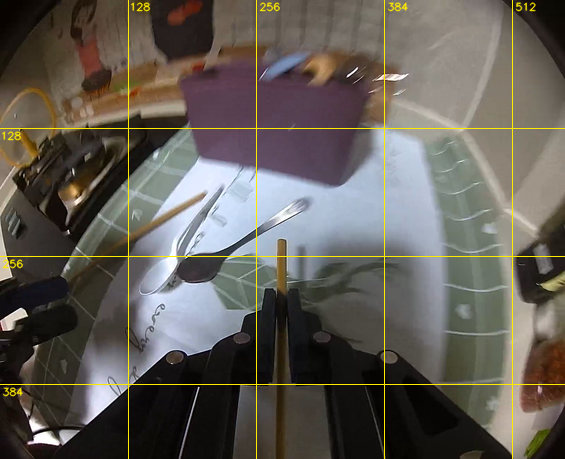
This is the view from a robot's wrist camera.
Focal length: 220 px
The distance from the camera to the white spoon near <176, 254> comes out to 0.176 meters.
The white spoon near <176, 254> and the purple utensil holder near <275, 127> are 0.145 meters apart.
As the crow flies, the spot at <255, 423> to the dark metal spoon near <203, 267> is 0.128 meters.
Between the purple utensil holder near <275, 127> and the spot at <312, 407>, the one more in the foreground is the spot at <312, 407>.
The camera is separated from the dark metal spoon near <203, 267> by 0.170 meters.
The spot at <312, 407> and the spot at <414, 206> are 0.222 meters apart.
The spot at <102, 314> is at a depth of 0.139 meters.
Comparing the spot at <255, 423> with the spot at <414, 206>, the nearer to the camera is the spot at <255, 423>.
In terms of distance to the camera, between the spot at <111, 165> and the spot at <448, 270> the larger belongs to the spot at <111, 165>.
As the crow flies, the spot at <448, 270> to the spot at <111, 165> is 0.446 meters.
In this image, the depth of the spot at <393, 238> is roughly 0.189 meters.
